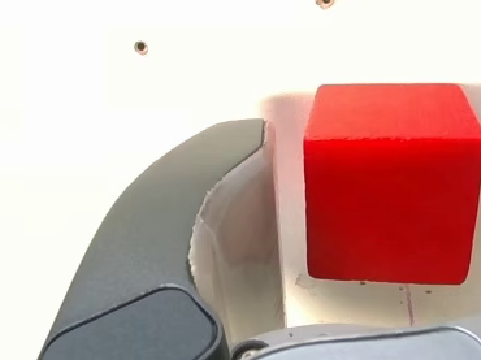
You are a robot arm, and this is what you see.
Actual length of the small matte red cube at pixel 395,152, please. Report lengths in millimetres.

about 53 millimetres

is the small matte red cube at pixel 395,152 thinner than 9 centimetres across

yes

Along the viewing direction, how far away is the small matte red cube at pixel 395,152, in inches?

about 4.2 inches

